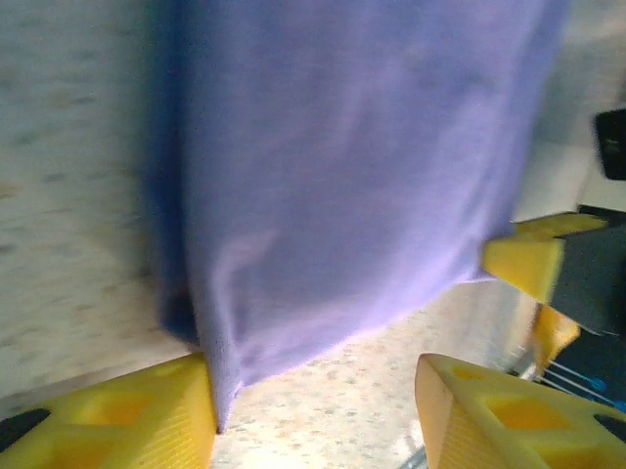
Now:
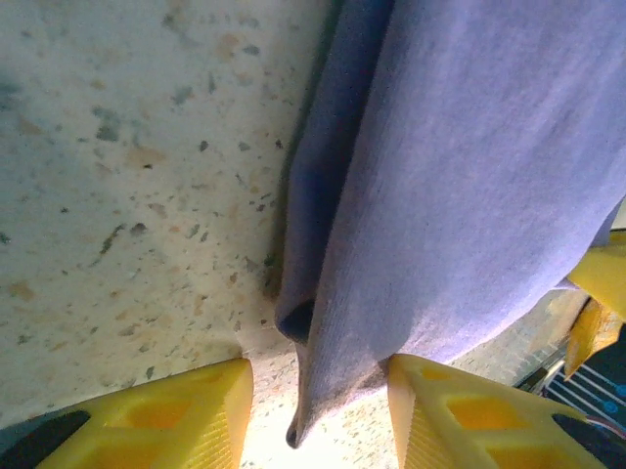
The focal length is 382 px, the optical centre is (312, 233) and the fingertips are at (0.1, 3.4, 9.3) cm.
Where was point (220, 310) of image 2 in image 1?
[105, 318]
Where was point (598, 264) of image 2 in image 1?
[515, 254]
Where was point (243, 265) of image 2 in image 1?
[118, 277]
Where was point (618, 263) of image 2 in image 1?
[531, 249]
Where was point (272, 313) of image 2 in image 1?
[154, 314]
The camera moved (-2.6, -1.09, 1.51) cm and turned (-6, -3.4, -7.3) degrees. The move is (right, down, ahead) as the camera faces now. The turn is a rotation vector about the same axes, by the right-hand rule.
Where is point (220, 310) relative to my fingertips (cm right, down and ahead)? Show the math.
Match in image 1: (105, 318)
Lens distortion: small
With the camera's turn undone = (105, 318) rotated by (6, 3.4, 7.3) degrees = (130, 251)
Parallax in x = 130 - 220 = -90 px
Pixels from centre = 130 - 312 = -182 px
Depth = (focal length * move right - pixels from centre * move ahead) / parallax = (382 * (-2.6) - (-182) * 1.51) / (-90) = (-993.2 - (-274.82)) / (-90) = -718.38 / (-90) = 8.0 cm
Right of the camera = (x - centre x) * depth / focal length = (220 - 312) * 8.0 / 382 = -1.9 cm
Down from the camera = (y - centre y) * depth / focal length = (310 - 233) * 8.0 / 382 = 1.6 cm
From the fingertips = (right, down, depth) - fingertips = (-1.9, 1.6, 8.0) - (0.1, 3.4, 9.3) = (-2.0, -1.8, -1.3) cm
Would closing now pinch that exact spot? no
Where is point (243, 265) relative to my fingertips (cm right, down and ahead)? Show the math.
Match in image 1: (118, 277)
Lens distortion: small
With the camera's turn undone = (118, 277) rotated by (6, 3.4, 7.3) degrees = (145, 213)
Parallax in x = 145 - 243 = -98 px
Pixels from centre = 145 - 312 = -167 px
Depth = (focal length * move right - pixels from centre * move ahead) / parallax = (382 * (-2.6) - (-167) * 1.51) / (-98) = (-993.2 - (-252.17)) / (-98) = -741.03 / (-98) = 7.6 cm
Right of the camera = (x - centre x) * depth / focal length = (243 - 312) * 7.6 / 382 = -1.4 cm
Down from the camera = (y - centre y) * depth / focal length = (265 - 233) * 7.6 / 382 = 0.6 cm
From the fingertips = (right, down, depth) - fingertips = (-1.4, 0.6, 7.6) - (0.1, 3.4, 9.3) = (-1.5, -2.8, -1.7) cm
Would closing now pinch that exact spot? no
